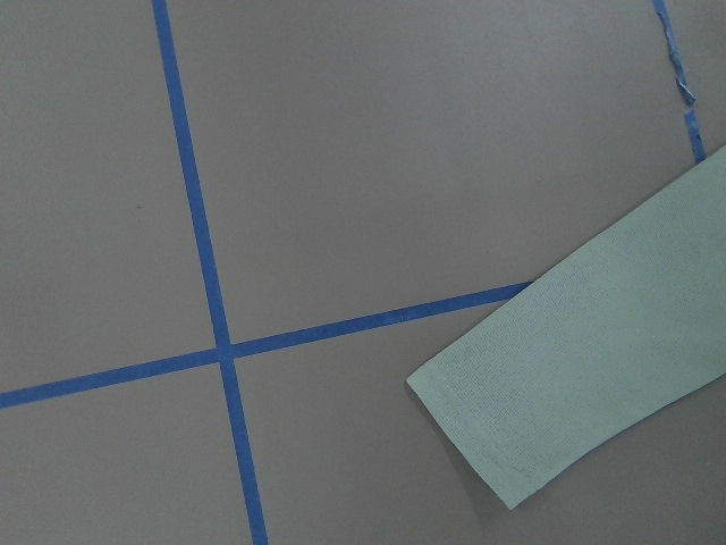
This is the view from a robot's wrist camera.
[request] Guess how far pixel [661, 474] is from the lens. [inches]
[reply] 15.9in
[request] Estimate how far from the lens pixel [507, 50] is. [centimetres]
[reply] 42.2cm
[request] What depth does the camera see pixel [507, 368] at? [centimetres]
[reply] 39.4cm
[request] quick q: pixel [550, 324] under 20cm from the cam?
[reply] no
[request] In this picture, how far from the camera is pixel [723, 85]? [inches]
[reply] 17.4in
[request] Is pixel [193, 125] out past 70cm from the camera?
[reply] no
